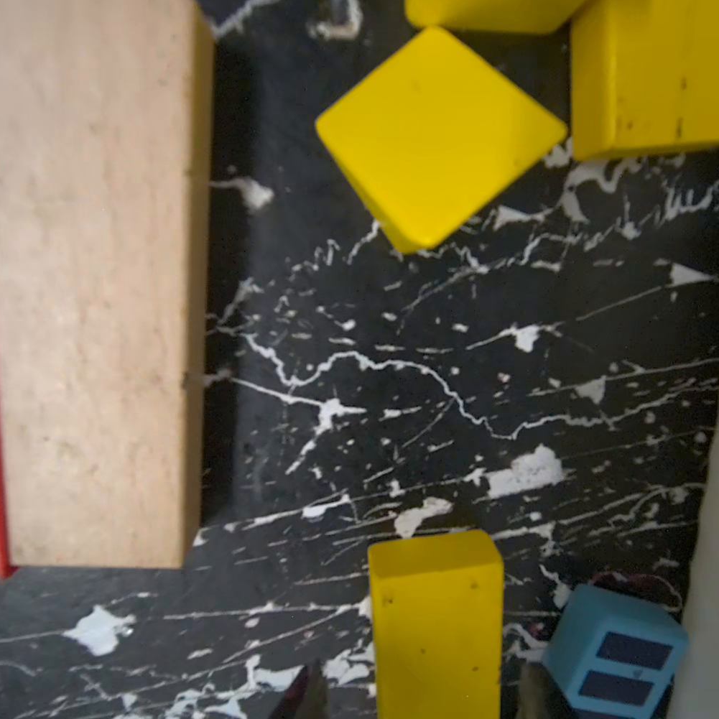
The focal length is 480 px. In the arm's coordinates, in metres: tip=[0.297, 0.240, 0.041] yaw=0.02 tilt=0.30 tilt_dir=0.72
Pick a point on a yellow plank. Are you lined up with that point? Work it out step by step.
Yellow plank: pixel (433, 579)
Spot straight below the gripper: (414, 640)
Gap right in the image ≈ 0.003 m
Gap up in the image ≈ 0.014 m
Image right, in the arm's axes = (cos(yaw), sin(yaw)) = (cos(0.02), sin(0.02)) = (1.000, 0.020)
Image up, in the arm's axes = (-sin(yaw), cos(yaw)) = (-0.020, 1.000)
Move = gap right × image right + gap up × image up = 0.003 × (1.000, 0.020) + 0.014 × (-0.020, 1.000) = (0.003, 0.014) m
New position = tip + move = (0.297, 0.240) + (0.003, 0.014) = (0.300, 0.254) m
Distance to move = √(0.003² + 0.014²) = 0.014 m
Lined up (within 0.02 m)? 0.014 < 0.02, so yes
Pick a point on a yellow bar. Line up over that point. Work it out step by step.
Yellow bar: pixel (663, 34)
Spot straight below the gripper: (414, 640)
Gap right in the image ≈ 0.043 m
Gap up in the image ≈ 0.110 m
Image right, in the arm's axes = (cos(yaw), sin(yaw)) = (cos(0.02), sin(0.02)) = (1.000, 0.020)
Image up, in the arm's axes = (-sin(yaw), cos(yaw)) = (-0.020, 1.000)
Move = gap right × image right + gap up × image up = 0.043 × (1.000, 0.020) + 0.110 × (-0.020, 1.000) = (0.041, 0.111) m
New position = tip + move = (0.297, 0.240) + (0.041, 0.111) = (0.338, 0.351) m
Distance to move = √(0.041² + 0.111²) = 0.118 m
Lined up before moving (within 0.02 m)? 0.118 ≥ 0.02, so no
